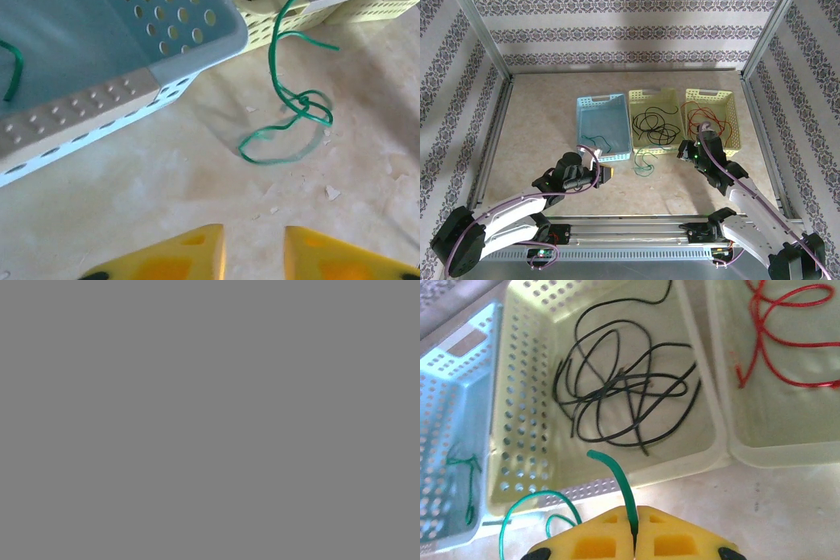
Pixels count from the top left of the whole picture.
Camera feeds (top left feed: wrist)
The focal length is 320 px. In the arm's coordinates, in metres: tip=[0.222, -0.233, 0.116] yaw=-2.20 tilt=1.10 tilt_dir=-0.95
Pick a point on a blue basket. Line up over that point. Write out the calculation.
Blue basket: at (185, 35)
Spot straight below the gripper: (150, 274)
Gap right in the picture ≈ -0.017 m (measured parallel to the ground, though from here the point appears right of the landing spot)
Gap up in the picture ≈ 0.124 m
Picture right, in the arm's axes = (cos(yaw), sin(yaw)) = (cos(-2.20), sin(-2.20)) = (-0.589, -0.808)
Picture up, in the arm's axes = (-sin(yaw), cos(yaw)) = (0.808, -0.589)
Move = gap right · picture right + gap up · picture up = -0.017 · (-0.589, -0.808) + 0.124 · (0.808, -0.589) = (0.110, -0.059) m
Goal = tip + move = (0.222, -0.233) + (0.110, -0.059) = (0.332, -0.292) m
Length of the move = √(0.110² + (-0.059)²) = 0.125 m
Already lined up (within 0.02 m)? 0.125 ≥ 0.02, so no
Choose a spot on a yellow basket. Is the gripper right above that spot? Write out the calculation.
Yellow basket: at (269, 10)
Spot straight below the gripper: (150, 274)
Gap right in the picture ≈ 0.018 m
Gap up in the picture ≈ 0.130 m
Picture right, in the arm's axes = (cos(yaw), sin(yaw)) = (cos(-2.20), sin(-2.20)) = (-0.589, -0.808)
Picture up, in the arm's axes = (-sin(yaw), cos(yaw)) = (0.808, -0.589)
Move = gap right · picture right + gap up · picture up = 0.018 · (-0.589, -0.808) + 0.130 · (0.808, -0.589) = (0.094, -0.091) m
Goal = tip + move = (0.222, -0.233) + (0.094, -0.091) = (0.316, -0.324) m
Length of the move = √(0.094² + (-0.091)²) = 0.131 m
Lined up (within 0.02 m)? 0.131 ≥ 0.02, so no
